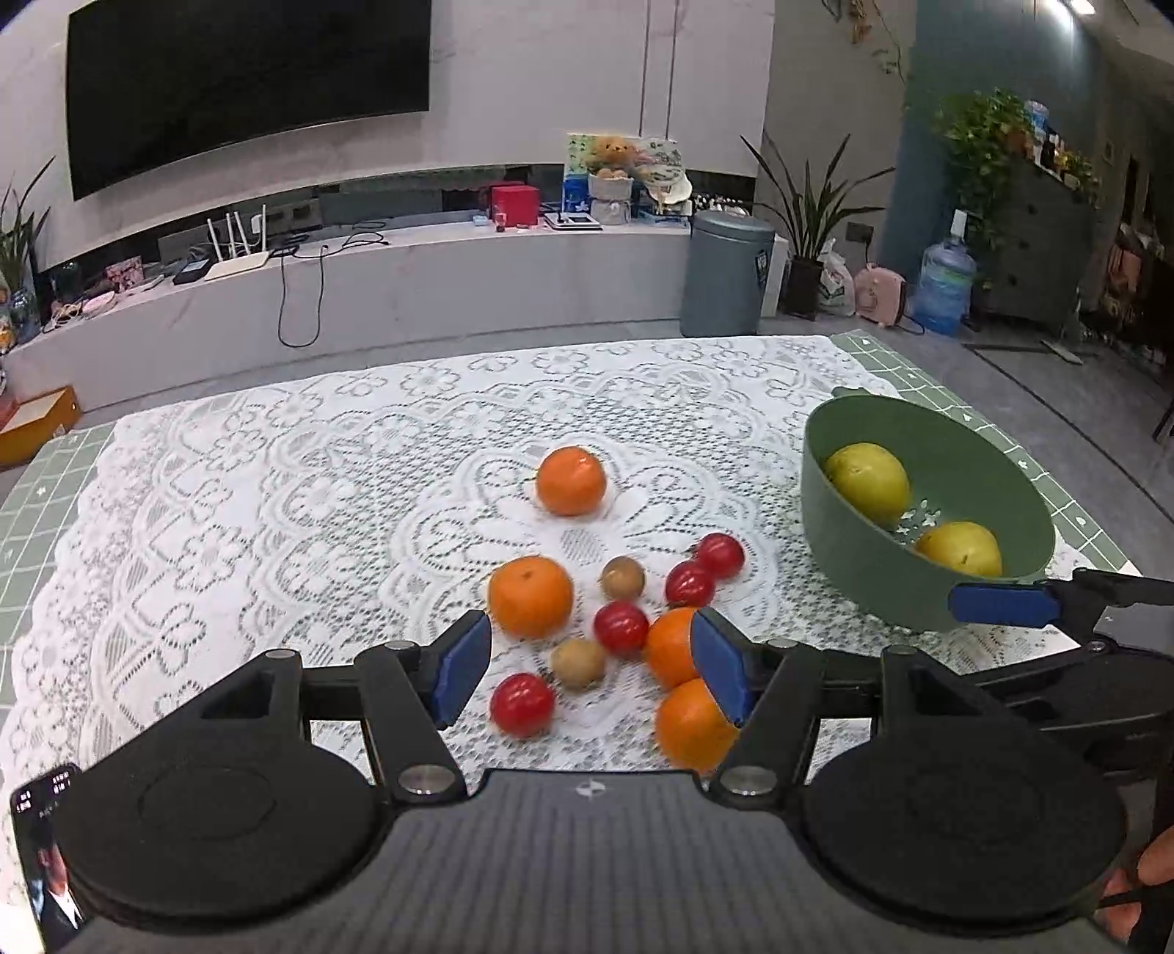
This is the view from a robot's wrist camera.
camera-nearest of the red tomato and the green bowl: The red tomato
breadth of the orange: 4.7 cm
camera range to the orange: 28.2 cm
